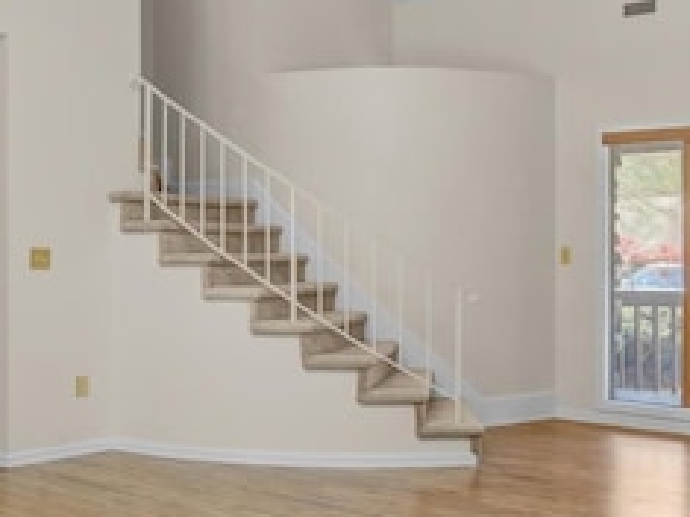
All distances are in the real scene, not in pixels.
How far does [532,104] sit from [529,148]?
0.31 m

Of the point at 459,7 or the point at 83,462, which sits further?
the point at 459,7

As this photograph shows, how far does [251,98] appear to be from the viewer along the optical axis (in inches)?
307

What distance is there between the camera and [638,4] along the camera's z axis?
281 inches

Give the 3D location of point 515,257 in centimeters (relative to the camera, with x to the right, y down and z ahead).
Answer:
(120, -1, 750)

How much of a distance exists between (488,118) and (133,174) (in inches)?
93.6

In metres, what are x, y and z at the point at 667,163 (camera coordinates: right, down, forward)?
(2.18, -0.64, 7.14)

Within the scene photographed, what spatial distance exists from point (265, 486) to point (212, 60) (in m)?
3.64

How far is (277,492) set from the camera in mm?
5461

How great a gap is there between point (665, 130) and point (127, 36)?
3473mm

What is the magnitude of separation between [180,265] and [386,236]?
1.52 m

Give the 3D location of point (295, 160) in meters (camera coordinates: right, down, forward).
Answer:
(-0.32, -0.67, 7.54)

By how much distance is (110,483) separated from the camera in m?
5.80

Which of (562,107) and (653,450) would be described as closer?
(653,450)

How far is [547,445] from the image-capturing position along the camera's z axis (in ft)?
21.8

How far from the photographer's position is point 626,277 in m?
7.39

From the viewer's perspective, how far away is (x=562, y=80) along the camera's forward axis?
762cm

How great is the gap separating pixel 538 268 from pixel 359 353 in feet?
6.25

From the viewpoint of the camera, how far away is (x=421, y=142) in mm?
7310

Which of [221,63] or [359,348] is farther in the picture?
[221,63]

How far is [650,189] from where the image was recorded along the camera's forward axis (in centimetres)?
724
